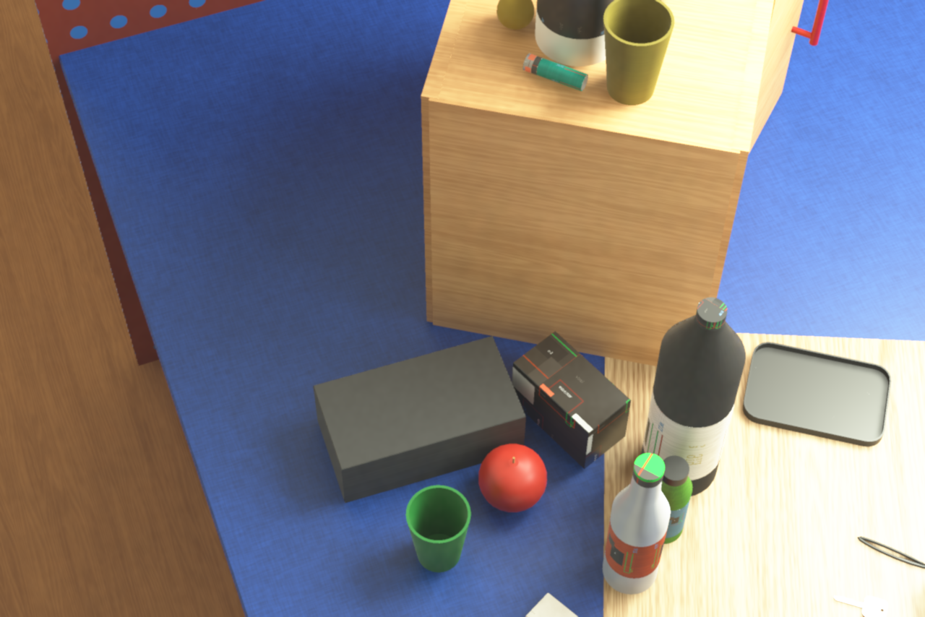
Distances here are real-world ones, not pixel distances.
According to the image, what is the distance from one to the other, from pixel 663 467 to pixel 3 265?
5.660ft

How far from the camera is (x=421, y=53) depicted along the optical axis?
231.5cm

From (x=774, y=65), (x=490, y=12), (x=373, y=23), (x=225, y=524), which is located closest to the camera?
(x=490, y=12)

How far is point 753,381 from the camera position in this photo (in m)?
2.017

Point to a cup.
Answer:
(438,523)

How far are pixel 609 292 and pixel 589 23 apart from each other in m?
0.351

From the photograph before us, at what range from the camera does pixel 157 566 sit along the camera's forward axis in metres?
2.733

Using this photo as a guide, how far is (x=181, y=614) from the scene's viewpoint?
268.6cm

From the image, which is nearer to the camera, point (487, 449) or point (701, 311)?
point (701, 311)

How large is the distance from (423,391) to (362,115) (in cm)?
48.8

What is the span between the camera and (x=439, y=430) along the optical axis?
1893mm

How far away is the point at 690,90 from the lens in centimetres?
173.8

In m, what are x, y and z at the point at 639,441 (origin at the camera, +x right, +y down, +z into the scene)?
(0.204, 0.153, 1.975)

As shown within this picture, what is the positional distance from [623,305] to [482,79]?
345 millimetres

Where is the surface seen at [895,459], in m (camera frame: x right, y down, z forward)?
(0.495, 0.172, 1.962)

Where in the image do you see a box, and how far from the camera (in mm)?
[570,399], 1910 mm

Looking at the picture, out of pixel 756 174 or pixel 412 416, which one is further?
pixel 756 174

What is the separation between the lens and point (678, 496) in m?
1.819

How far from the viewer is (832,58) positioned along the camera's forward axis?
2.312 m
